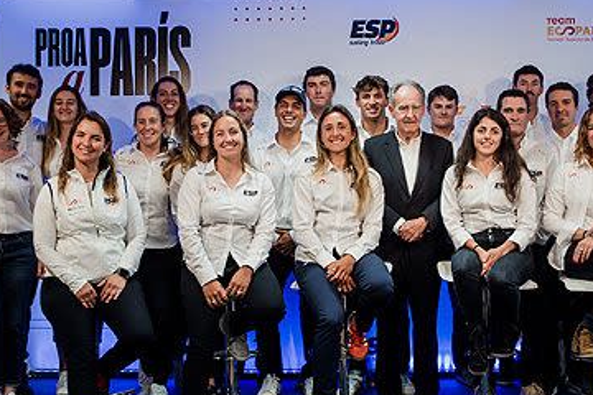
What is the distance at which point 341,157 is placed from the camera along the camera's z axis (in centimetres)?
391

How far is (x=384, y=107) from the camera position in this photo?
440cm

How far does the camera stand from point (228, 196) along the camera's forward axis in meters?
3.77

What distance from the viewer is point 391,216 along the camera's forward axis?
4041mm

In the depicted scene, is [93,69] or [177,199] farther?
[93,69]

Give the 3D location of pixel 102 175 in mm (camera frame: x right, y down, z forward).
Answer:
(-863, -98, 3683)

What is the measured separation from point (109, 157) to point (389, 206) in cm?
138

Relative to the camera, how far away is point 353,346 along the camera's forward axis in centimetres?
380

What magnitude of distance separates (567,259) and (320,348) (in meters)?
1.27

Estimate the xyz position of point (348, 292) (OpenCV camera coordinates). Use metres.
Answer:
(0.24, 0.44, 3.72)

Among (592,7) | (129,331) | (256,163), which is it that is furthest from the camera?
(592,7)

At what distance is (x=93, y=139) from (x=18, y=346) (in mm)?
1351

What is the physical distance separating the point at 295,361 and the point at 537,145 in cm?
231

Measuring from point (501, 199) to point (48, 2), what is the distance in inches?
152

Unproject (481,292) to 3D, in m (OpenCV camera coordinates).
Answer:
(0.85, 0.43, 3.66)

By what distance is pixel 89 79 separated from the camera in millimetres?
6007

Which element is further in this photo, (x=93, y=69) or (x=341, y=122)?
(x=93, y=69)

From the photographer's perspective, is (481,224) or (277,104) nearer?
(481,224)

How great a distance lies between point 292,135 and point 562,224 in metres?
1.73

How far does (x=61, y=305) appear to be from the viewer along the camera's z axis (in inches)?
135

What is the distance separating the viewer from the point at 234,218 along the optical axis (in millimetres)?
3750

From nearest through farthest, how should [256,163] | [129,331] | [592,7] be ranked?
[129,331]
[256,163]
[592,7]

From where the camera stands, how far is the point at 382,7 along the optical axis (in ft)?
19.3
